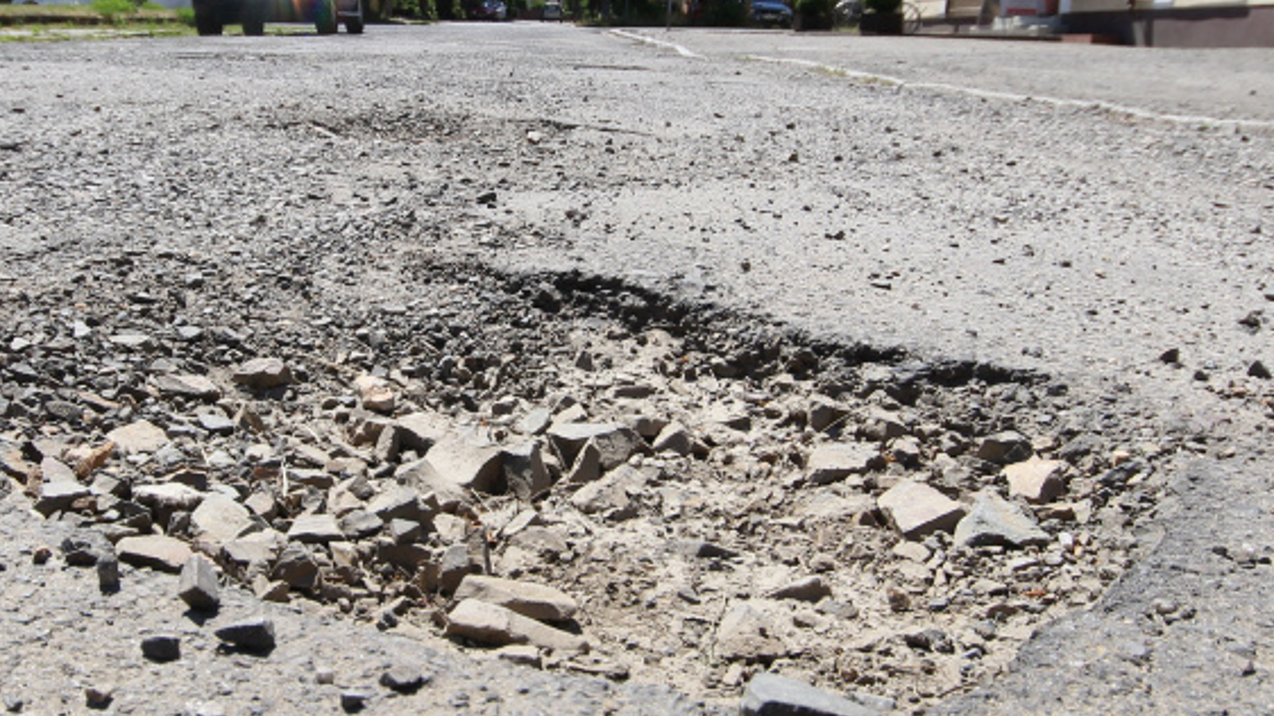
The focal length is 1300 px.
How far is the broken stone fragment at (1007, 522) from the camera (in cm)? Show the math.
Edge pixels: (953, 538), (1049, 538)
Actual span ≈ 12.1 cm
Apparent span = 1049 − 953 = 96 px
Distance = focal length × actual span / apparent span = 1300 × 12.1 / 96 = 163.9 cm
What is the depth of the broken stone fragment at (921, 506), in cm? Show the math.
Edge pixels: (880, 508), (964, 508)
Actual span ≈ 11.1 cm
Apparent span = 964 − 880 = 84 px
Distance = focal length × actual span / apparent span = 1300 × 11.1 / 84 = 171.8 cm
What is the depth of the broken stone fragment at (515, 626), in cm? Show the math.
Edge pixels: (450, 612), (583, 650)
Actual span ≈ 15.0 cm
Apparent span = √((583 − 450)² + (650 − 612)²) = 138 px
Distance = focal length × actual span / apparent span = 1300 × 15.0 / 138 = 141.3 cm
